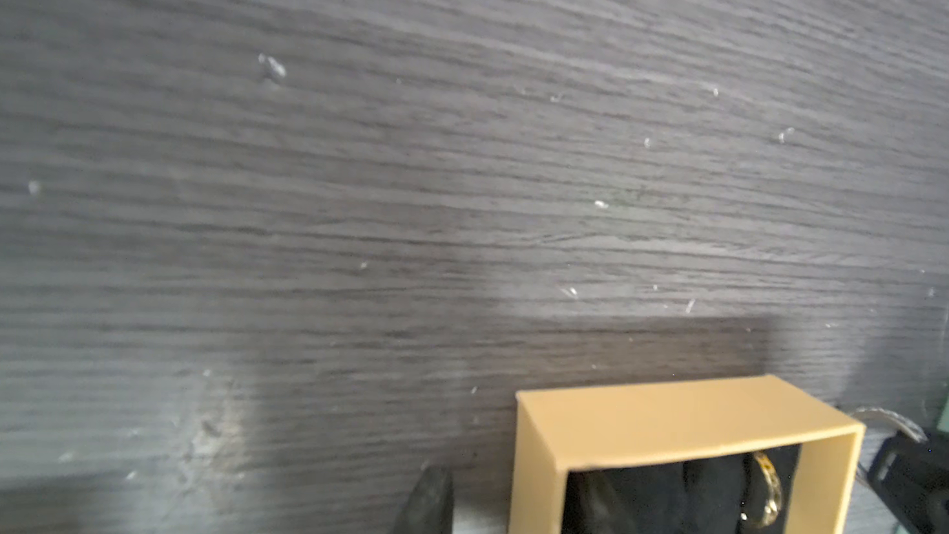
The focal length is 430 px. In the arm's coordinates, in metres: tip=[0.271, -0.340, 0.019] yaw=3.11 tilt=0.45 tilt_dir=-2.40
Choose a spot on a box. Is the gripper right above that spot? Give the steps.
Box: pixel (677, 424)
Spot straight below the gripper: (504, 491)
Error right in the picture ≈ 0.032 m
Error up in the picture ≈ 0.017 m
Picture right, in the arm's axes = (cos(yaw), sin(yaw)) = (cos(3.11), sin(3.11)) = (-1.000, 0.032)
Picture up, in the arm's axes = (-sin(yaw), cos(yaw)) = (-0.032, -1.000)
Move = error right · picture right + error up · picture up = 0.032 · (-1.000, 0.032) + 0.017 · (-0.032, -1.000) = (-0.033, -0.016) m
Target = tip + move = (0.271, -0.340) + (-0.033, -0.016) = (0.238, -0.356) m
Distance to move = √((-0.033)² + (-0.016)²) = 0.037 m
Lined up (within 0.02 m)? 0.037 ≥ 0.02, so no
